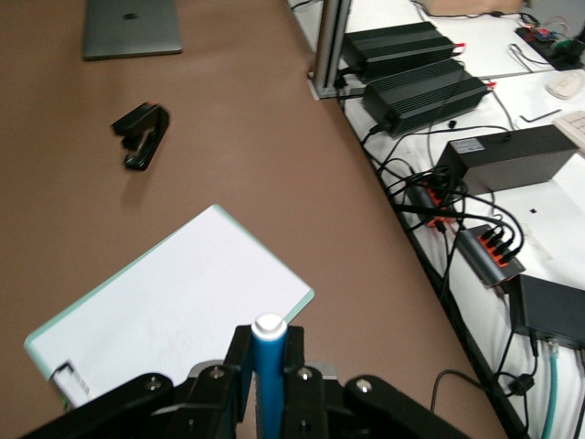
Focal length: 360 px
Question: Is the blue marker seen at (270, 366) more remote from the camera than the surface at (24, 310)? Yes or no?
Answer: No.

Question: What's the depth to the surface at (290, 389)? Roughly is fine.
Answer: About 111 mm.

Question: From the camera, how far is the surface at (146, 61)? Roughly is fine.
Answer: About 778 mm.

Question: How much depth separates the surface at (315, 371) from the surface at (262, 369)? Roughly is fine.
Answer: About 43 mm.

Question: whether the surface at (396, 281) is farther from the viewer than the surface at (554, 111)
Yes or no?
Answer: No.

